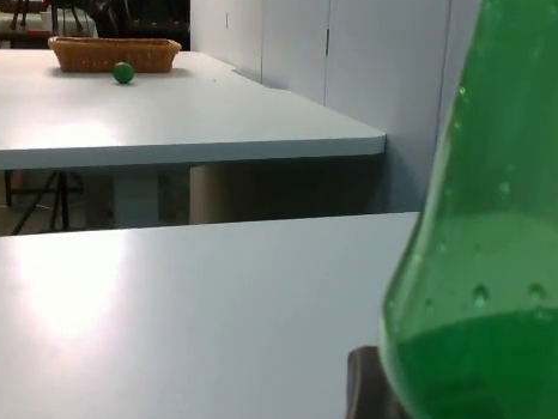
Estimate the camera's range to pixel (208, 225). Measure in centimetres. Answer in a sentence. Relative to the camera, pixel (208, 225) sits at a depth of 64.0cm.
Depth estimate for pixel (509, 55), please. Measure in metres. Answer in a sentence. In this image, the depth of pixel (509, 55) is roughly 0.079m.
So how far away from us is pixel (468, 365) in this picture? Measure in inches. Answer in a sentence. The range from the camera to pixel (468, 365) is 3.2in.
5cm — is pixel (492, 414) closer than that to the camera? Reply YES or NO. NO.
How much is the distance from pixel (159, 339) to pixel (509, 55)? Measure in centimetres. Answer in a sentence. As the crow flies, pixel (159, 339) to pixel (509, 55) is 38.1cm.
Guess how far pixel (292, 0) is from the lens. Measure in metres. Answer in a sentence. In camera coordinates, pixel (292, 0) has a depth of 1.373m.
